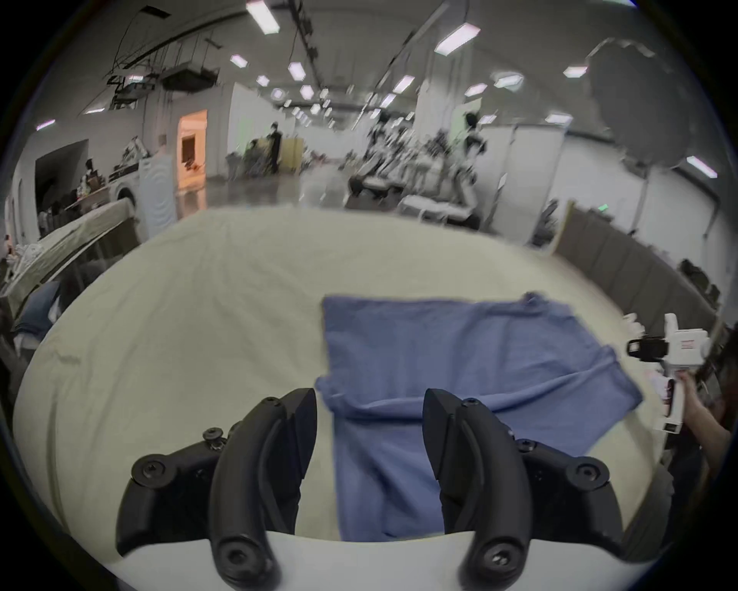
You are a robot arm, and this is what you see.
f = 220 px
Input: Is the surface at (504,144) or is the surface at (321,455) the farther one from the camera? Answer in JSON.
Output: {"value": "surface at (504,144)"}
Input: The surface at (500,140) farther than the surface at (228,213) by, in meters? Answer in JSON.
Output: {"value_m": 1.86}
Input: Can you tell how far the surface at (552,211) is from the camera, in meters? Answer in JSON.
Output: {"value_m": 3.81}
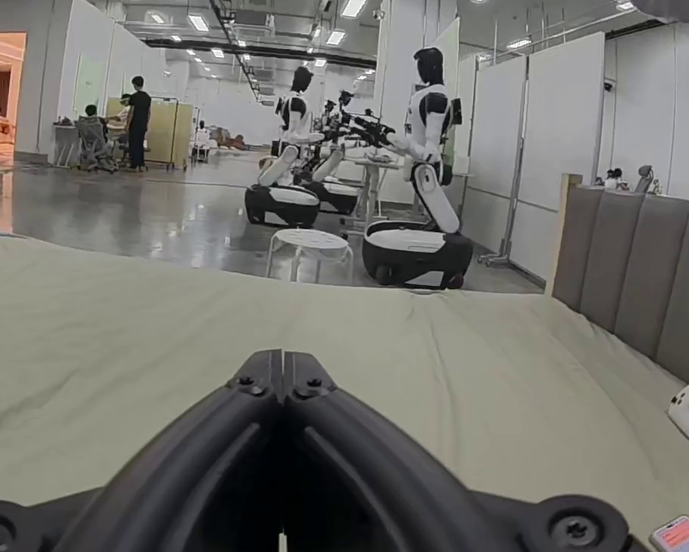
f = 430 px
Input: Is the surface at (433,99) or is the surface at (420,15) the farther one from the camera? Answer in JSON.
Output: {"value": "surface at (420,15)"}
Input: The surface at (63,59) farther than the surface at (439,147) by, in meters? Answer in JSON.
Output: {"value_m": 2.86}
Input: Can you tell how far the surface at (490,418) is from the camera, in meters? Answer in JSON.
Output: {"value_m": 0.63}
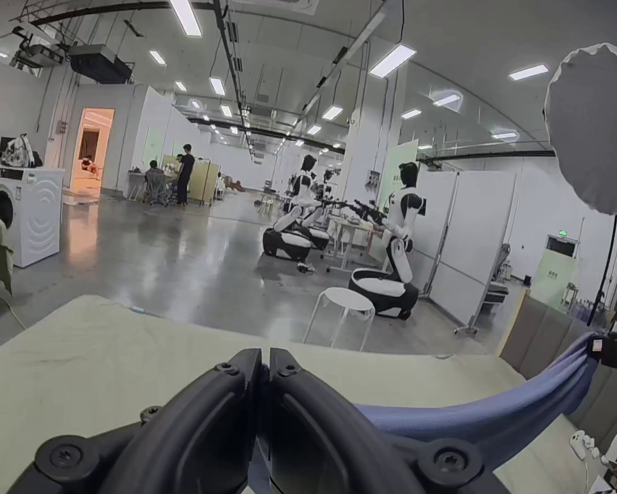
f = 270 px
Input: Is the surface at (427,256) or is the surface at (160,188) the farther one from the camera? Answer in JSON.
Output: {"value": "surface at (160,188)"}
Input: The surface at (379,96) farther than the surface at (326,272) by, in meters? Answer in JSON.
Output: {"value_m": 1.91}
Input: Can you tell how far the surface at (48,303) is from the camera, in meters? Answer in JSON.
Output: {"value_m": 1.14}
